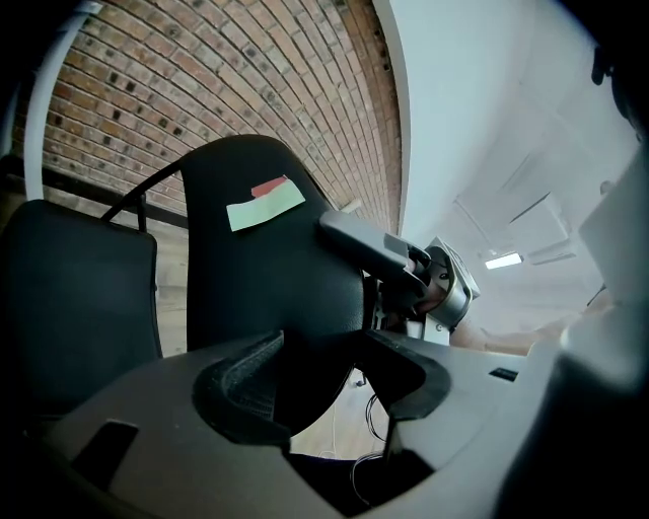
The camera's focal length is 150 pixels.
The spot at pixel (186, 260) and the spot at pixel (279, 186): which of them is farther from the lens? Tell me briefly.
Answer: The farther one is the spot at pixel (186, 260).
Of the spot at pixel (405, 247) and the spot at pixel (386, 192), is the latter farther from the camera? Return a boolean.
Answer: true
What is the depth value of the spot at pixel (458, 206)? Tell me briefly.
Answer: Depth: 88.7 inches.
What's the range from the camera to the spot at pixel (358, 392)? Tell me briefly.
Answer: Around 49.0 inches.
